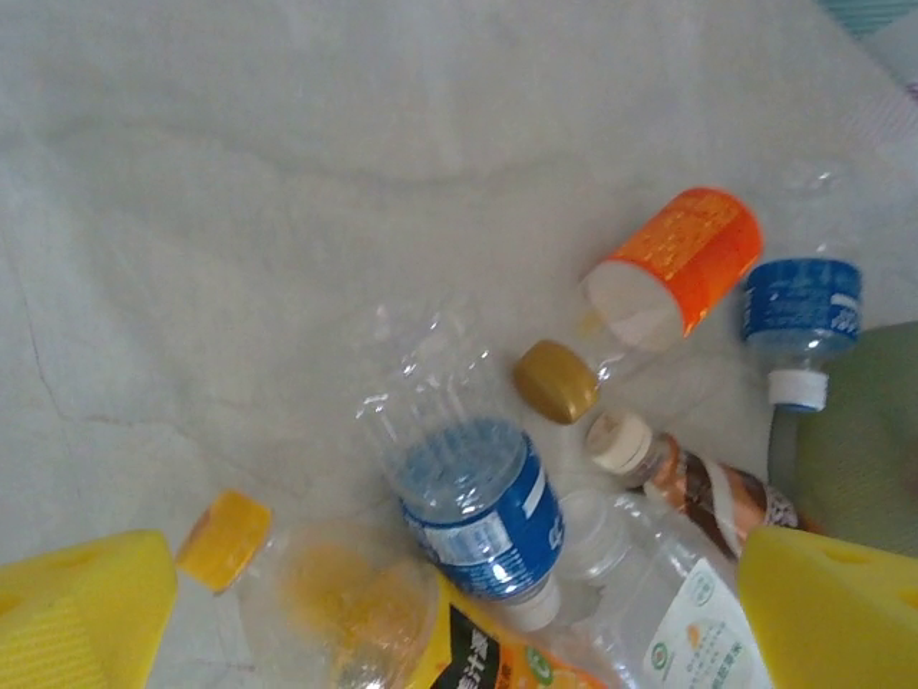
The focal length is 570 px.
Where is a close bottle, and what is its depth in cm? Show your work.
Position in the image: (646, 297)
Edges: (601, 263), (672, 344)
Size in the image = √((672 − 601)² + (344 − 263)²) = 108 px
True size ≈ 5.5 cm
Depth = focal length × true size ÷ size in the image = 570 × 5.5 ÷ 108 = 29.0 cm
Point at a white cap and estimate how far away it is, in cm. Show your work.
Position in the image: (795, 388)
Edges: (798, 369), (798, 409)
Size in the image = 409 − 369 = 40 px
True size ≈ 2.5 cm
Depth = focal length × true size ÷ size in the image = 570 × 2.5 ÷ 40 = 35.6 cm
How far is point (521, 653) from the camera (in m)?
0.223
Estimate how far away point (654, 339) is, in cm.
29.1
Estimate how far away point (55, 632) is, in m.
0.067
